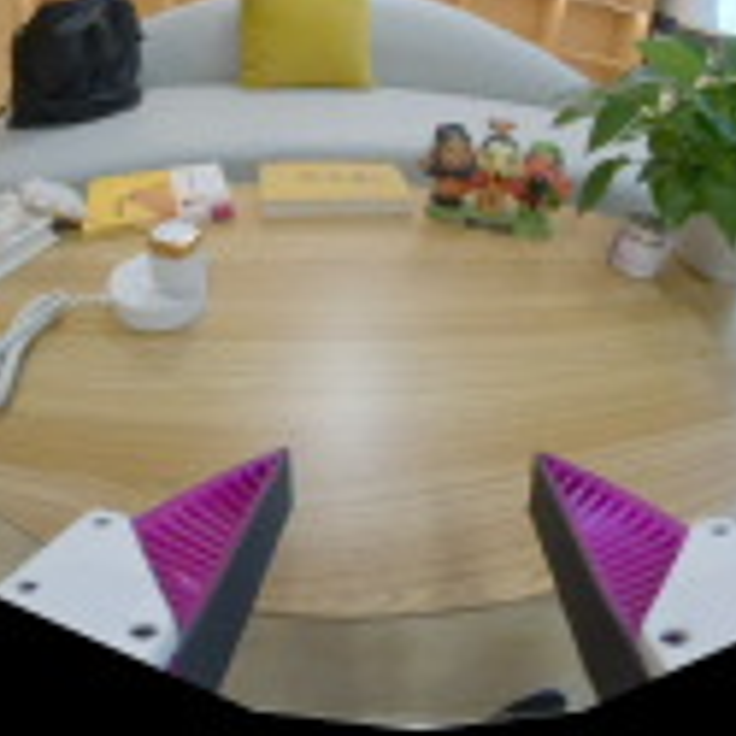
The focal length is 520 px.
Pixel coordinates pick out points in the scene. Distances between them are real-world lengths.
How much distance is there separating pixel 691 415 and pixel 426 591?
0.30 meters

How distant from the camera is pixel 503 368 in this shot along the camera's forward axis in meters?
0.46

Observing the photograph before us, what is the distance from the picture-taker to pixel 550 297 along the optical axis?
0.55 m

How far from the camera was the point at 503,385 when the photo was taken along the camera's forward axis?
1.449 feet

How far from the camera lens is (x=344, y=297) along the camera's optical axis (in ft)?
1.71

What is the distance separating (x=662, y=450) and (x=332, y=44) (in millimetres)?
1364

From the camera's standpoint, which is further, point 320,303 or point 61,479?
point 320,303

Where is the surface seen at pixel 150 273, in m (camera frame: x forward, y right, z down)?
(0.473, -0.217, -0.084)

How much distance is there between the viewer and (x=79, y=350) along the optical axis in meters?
0.43

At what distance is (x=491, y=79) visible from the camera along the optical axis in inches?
55.60

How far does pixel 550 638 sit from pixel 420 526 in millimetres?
807

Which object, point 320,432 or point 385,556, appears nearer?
point 385,556

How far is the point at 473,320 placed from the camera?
0.51m

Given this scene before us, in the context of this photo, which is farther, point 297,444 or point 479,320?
point 479,320

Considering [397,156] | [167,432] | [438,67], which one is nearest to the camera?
[167,432]

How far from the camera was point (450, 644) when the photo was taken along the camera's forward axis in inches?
35.75

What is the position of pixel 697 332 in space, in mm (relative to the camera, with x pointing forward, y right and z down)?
(512, 381, -25)

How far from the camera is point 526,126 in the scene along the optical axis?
122.5 centimetres

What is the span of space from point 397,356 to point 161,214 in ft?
1.16

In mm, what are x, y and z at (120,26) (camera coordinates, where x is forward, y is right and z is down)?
(956, -649, -794)

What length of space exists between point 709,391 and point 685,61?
350 mm

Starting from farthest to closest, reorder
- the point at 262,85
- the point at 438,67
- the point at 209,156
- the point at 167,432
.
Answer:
the point at 438,67
the point at 262,85
the point at 209,156
the point at 167,432

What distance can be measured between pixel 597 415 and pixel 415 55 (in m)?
1.39
